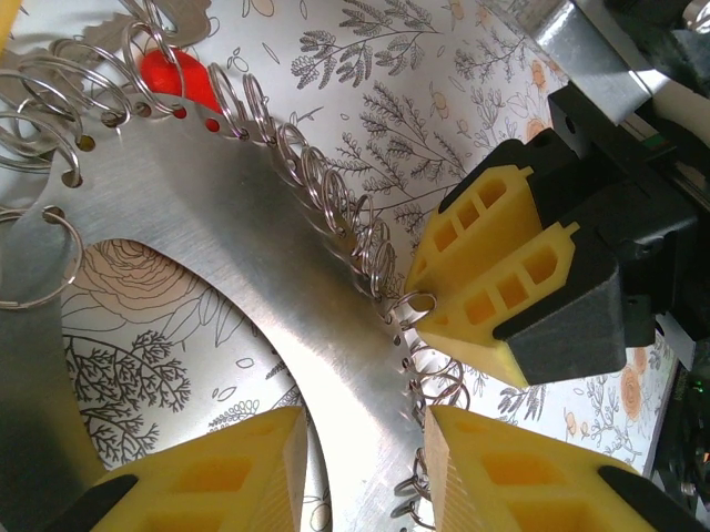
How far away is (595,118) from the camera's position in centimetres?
13.7

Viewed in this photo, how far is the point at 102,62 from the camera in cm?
11.7

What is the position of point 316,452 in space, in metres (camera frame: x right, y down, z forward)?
(-0.014, 0.062, 0.143)

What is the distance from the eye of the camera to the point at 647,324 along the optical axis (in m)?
0.14

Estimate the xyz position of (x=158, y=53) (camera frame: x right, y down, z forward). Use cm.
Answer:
(-5.9, -6.3, 12.6)

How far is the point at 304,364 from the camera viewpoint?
0.476ft

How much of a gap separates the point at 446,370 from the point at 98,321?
0.14 m

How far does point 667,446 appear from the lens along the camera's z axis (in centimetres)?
35.6

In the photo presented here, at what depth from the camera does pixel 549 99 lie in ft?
0.50

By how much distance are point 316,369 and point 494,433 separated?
82 millimetres

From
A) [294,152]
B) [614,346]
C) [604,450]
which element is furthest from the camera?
[604,450]

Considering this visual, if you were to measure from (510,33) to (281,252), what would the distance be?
0.778 ft

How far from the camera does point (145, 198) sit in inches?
4.69

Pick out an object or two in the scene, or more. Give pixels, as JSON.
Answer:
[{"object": "broad curved metal band", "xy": [223, 245]}]

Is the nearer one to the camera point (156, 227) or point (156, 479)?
point (156, 479)

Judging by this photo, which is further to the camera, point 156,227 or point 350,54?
point 350,54

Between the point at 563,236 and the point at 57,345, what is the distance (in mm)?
135

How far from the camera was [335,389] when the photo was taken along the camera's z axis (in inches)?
5.98
